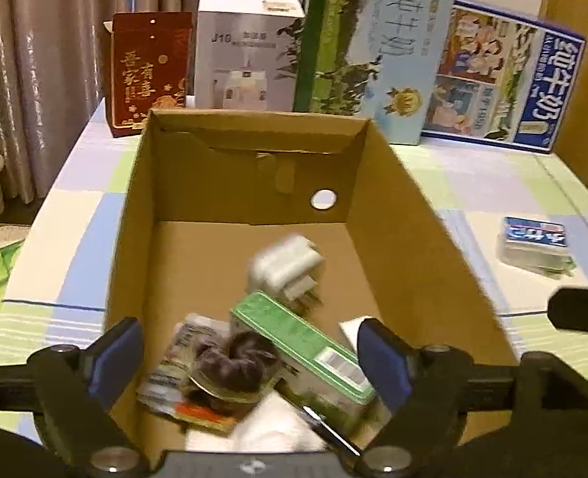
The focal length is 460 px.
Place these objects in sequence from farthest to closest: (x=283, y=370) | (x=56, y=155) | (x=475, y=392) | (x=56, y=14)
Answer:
(x=56, y=155), (x=56, y=14), (x=283, y=370), (x=475, y=392)

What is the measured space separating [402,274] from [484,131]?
465mm

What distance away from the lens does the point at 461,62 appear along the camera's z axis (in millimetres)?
644

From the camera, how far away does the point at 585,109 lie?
32.44 inches

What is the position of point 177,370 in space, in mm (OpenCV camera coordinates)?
(-80, 92, 308)

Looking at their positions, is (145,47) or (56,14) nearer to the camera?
(145,47)

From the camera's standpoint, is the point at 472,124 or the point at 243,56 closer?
the point at 243,56

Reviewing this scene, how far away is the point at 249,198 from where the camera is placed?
0.468 m

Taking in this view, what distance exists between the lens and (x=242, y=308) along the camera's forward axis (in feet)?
1.073

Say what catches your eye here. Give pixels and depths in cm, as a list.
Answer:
- open cardboard box (426, 217): 33.4 cm
- white box (246, 52): 55.4 cm
- dark hair scrunchie (234, 360): 27.8 cm
- flat printed packet (165, 379): 30.2 cm
- white plug adapter (286, 270): 35.9 cm
- red box (150, 74): 55.6 cm

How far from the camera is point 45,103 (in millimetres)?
1414

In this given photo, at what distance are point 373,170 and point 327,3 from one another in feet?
0.809

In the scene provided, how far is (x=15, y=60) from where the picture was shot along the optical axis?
1300 mm

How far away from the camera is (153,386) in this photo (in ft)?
0.978

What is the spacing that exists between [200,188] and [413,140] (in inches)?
14.69

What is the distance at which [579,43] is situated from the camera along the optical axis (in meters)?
0.617

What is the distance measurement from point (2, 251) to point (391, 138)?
2.070ft

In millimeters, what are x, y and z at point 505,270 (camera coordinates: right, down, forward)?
(242, 38, 492)
